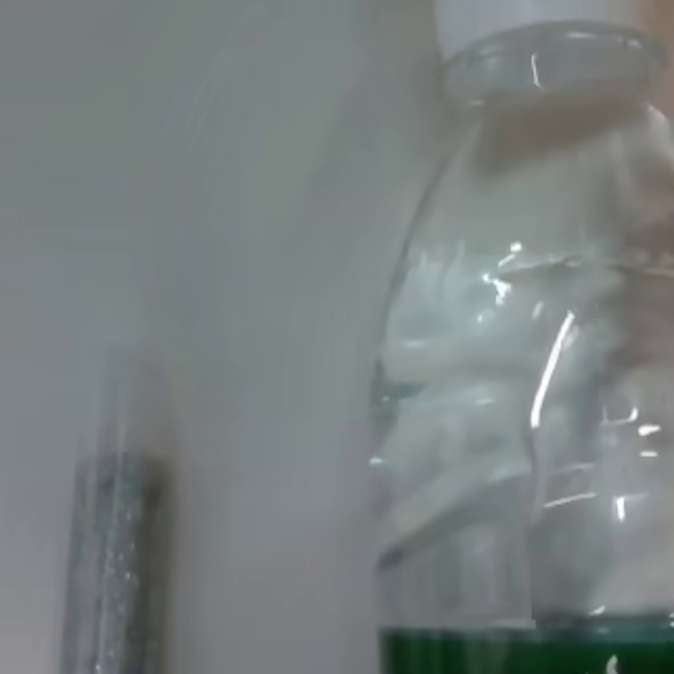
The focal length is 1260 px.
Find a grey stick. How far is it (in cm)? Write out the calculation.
Location: (111, 564)
Endpoints: (72, 516), (172, 521)
Size in the image = sqrt((172 - 72)**2 + (521 - 516)**2) = 100 px
Real size ~ 1.5 cm
Distance = focal length * real size / size in the image = 1260 * 1.5 / 100 = 18.9 cm
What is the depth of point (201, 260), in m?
0.21
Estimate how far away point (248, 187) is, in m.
0.21
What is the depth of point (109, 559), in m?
0.19
